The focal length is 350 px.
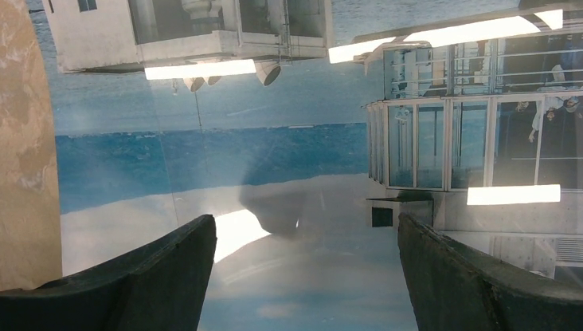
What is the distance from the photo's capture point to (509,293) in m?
0.064

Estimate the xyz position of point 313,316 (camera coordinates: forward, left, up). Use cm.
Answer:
(17.4, -1.1, -7.6)

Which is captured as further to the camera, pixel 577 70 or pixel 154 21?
pixel 154 21

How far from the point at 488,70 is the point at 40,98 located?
219 millimetres

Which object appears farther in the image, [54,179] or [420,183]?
[54,179]

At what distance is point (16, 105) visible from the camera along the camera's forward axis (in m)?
0.198

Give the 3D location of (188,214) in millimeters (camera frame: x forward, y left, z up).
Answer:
(182, 53, -25)

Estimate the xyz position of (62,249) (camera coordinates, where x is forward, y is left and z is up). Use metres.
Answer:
(0.214, 0.137, -0.050)

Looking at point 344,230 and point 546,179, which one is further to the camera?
point 344,230

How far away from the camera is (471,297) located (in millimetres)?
79

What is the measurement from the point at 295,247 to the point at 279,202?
0.077ft

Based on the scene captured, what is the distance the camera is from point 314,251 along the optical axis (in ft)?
0.544

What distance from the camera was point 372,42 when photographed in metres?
0.133

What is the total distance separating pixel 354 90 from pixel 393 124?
2.1 centimetres

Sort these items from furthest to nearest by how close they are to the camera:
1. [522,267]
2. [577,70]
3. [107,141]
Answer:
1. [107,141]
2. [522,267]
3. [577,70]

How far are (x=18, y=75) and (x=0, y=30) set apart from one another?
0.024 m

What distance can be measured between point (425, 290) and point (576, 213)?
2.82 inches

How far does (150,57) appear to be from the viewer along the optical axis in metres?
0.167

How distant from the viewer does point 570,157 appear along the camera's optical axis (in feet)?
0.401

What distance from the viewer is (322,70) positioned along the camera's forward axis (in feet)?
0.471

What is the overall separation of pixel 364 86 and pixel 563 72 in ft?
0.231

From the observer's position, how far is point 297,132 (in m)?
0.155

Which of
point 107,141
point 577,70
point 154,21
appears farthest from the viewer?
point 107,141
